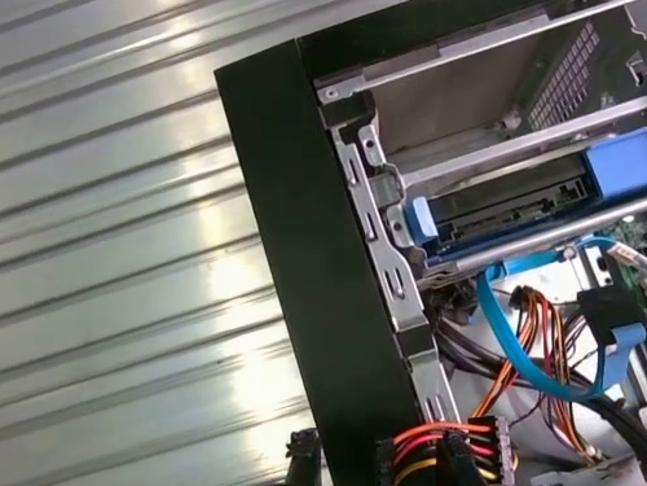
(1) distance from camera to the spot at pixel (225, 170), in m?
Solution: Around 0.390 m
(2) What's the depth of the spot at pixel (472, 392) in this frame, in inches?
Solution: Around 13.0 in
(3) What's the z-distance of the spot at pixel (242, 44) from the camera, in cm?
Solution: Around 40.3 cm
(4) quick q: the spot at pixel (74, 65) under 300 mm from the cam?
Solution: No
